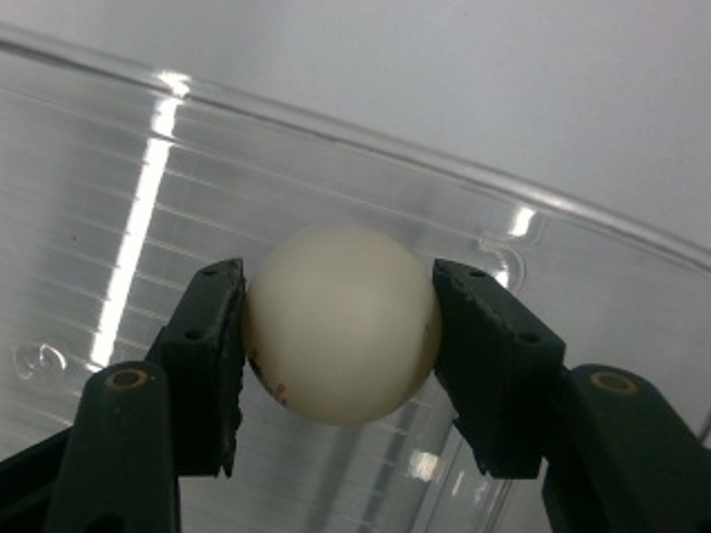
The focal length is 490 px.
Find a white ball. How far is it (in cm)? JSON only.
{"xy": [339, 308], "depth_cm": 7.9}
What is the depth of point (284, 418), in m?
0.151
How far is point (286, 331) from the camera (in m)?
0.081
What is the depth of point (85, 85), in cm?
14.4
